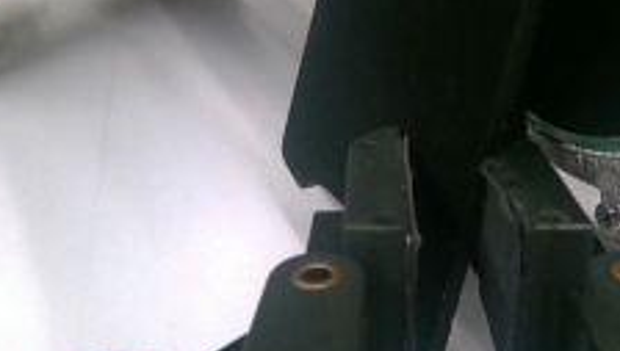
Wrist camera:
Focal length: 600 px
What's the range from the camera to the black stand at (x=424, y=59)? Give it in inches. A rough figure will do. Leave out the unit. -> 4
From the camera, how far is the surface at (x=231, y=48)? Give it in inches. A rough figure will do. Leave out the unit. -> 9
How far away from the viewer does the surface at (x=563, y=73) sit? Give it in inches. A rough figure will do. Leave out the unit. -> 3
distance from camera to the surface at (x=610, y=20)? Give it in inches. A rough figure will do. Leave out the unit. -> 3
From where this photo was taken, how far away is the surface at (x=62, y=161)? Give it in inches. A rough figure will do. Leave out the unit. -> 8
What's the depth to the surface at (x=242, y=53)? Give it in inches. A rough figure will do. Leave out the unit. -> 8
